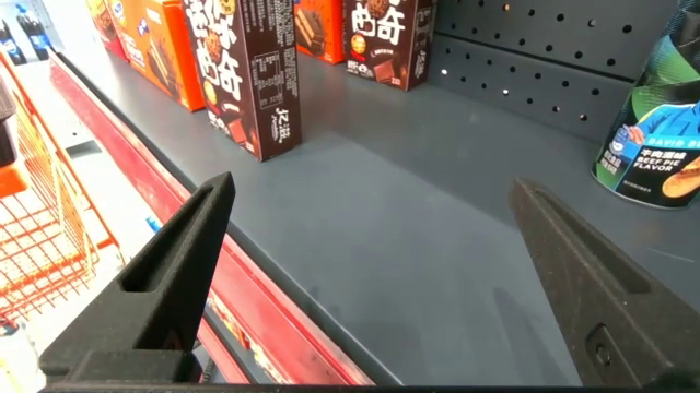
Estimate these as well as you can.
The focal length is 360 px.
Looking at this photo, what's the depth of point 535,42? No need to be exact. 36 cm
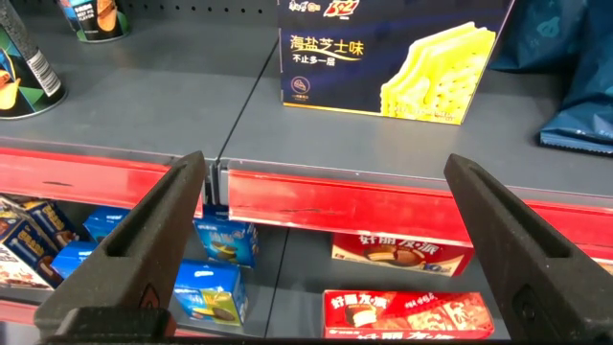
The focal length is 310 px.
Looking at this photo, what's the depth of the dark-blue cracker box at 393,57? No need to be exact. 25 cm
